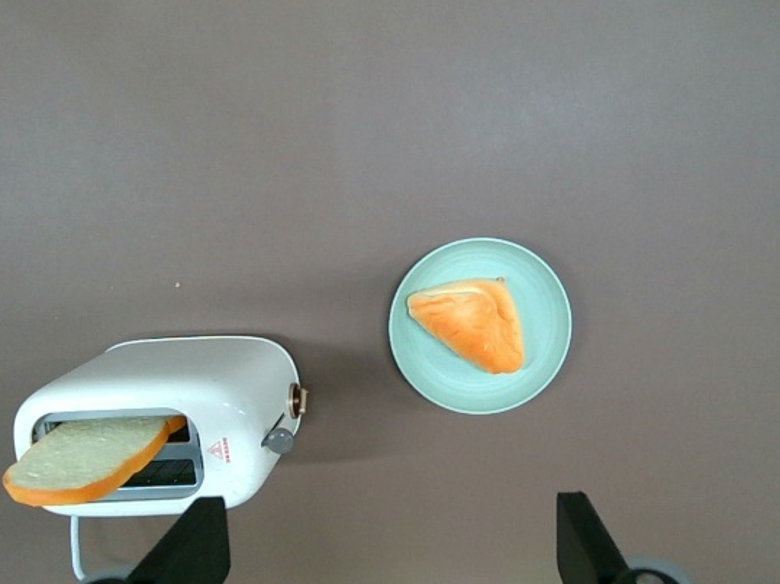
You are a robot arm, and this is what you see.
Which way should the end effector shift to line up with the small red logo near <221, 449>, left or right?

Left

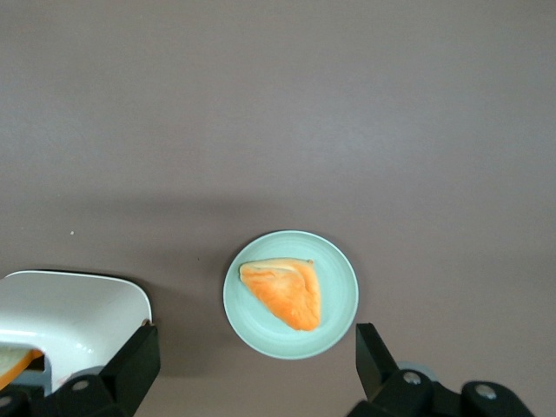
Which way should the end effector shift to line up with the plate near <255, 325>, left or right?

Left

